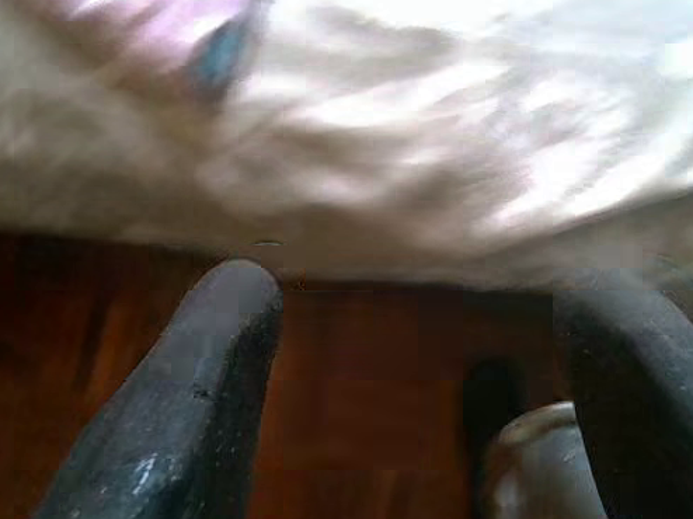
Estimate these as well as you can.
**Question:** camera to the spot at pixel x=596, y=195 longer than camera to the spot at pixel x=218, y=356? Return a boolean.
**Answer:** True

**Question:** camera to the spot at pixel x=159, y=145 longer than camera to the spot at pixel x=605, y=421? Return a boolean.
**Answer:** True

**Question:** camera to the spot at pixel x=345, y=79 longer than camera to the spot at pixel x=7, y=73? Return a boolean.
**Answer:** False

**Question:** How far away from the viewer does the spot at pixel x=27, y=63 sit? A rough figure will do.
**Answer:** I'd say 33 centimetres.

